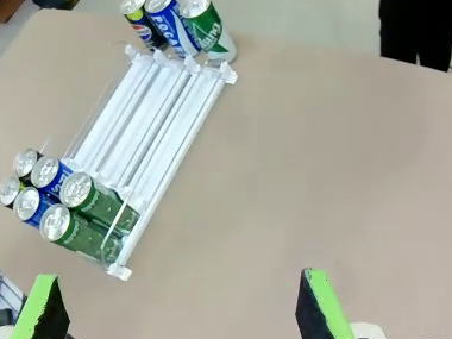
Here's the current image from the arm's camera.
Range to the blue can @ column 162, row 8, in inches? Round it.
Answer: ~27 in
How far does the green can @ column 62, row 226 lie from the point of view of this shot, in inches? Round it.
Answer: ~21 in
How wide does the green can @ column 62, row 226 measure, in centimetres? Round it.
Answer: ~4 cm
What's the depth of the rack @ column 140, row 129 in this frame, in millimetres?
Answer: ~751 mm
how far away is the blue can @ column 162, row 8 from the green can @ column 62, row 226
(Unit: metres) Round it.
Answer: ~0.38 m
